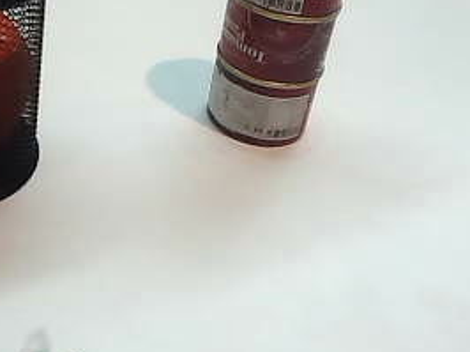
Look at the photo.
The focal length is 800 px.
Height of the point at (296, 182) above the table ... 0.0 inches.
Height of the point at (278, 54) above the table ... 2.1 inches.
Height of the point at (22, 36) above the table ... 2.9 inches.
